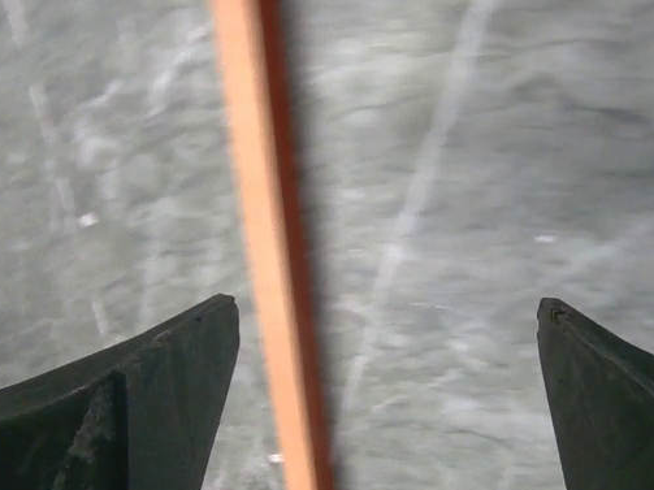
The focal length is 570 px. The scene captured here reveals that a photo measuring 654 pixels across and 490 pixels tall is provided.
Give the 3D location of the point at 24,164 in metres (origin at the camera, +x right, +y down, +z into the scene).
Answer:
(-0.136, -0.037, 0.276)

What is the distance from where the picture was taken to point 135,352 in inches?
4.17

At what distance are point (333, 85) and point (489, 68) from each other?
56mm

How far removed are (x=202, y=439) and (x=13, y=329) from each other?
9.36 inches

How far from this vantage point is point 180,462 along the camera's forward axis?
0.12m

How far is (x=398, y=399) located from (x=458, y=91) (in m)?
0.13

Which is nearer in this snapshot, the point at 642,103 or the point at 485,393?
the point at 642,103

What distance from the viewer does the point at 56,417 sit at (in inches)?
3.12

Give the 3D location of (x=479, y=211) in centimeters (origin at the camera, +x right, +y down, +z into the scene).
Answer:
(5.4, -1.2, 19.6)

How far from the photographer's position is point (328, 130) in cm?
20.9

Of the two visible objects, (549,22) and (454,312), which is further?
(454,312)

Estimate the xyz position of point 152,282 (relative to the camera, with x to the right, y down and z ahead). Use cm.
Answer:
(-7.8, 1.7, 27.1)

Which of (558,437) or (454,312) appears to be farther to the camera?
(454,312)

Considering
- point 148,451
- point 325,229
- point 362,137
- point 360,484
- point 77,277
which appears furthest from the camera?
point 77,277

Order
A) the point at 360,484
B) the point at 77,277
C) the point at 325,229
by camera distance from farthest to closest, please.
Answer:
the point at 77,277
the point at 360,484
the point at 325,229

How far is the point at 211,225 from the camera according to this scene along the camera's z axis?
24.6 centimetres

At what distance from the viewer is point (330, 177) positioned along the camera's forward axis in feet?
0.70

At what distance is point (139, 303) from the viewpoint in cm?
28.0

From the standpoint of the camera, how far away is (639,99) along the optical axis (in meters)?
0.16

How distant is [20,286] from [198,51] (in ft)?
0.55

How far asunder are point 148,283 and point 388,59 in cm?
15.4

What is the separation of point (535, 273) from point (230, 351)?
0.363 ft

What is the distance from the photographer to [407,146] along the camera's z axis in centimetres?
19.8
